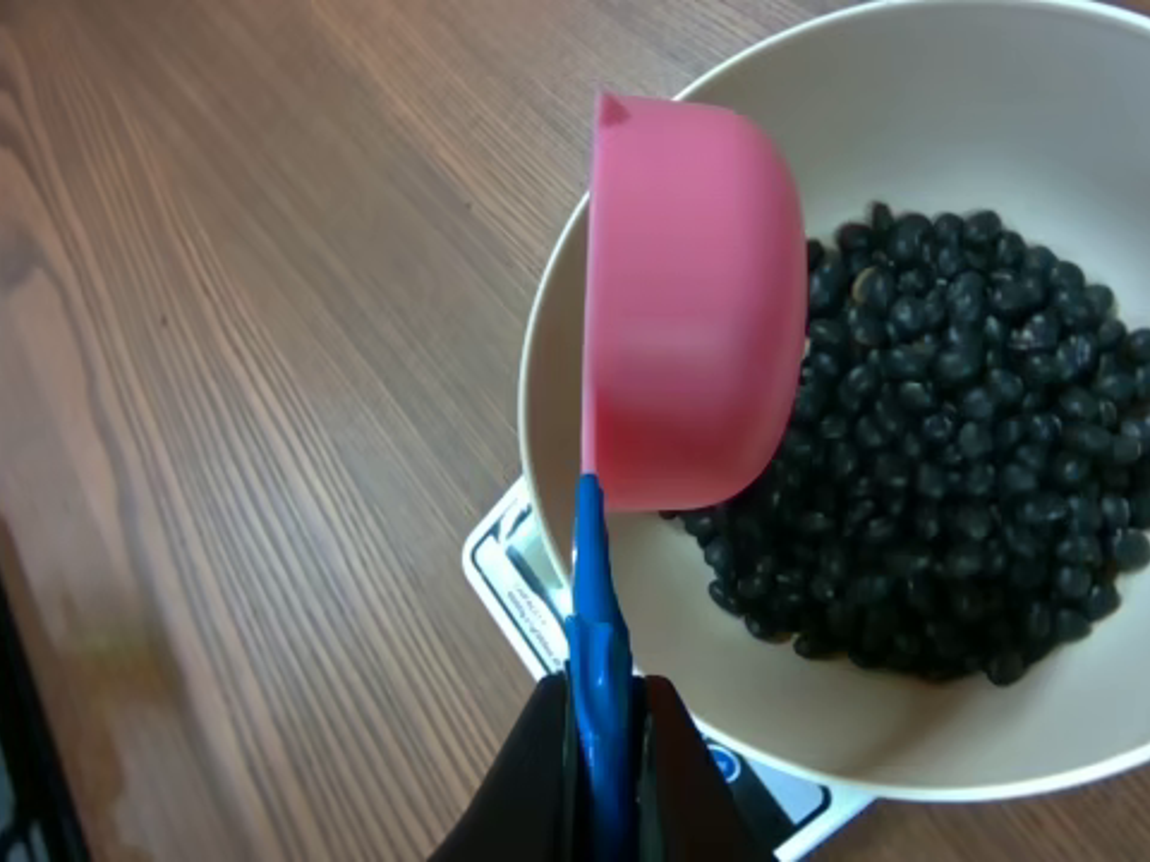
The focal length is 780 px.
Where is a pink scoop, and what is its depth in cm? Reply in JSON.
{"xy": [695, 252], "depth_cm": 12.5}
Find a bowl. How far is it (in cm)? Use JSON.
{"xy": [1052, 111], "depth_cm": 17.4}
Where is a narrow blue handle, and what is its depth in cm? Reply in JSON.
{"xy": [595, 626], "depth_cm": 8.1}
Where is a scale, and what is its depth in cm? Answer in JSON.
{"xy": [796, 810], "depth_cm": 22.4}
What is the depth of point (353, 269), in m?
0.368
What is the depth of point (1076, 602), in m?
0.177
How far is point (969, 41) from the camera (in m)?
0.170
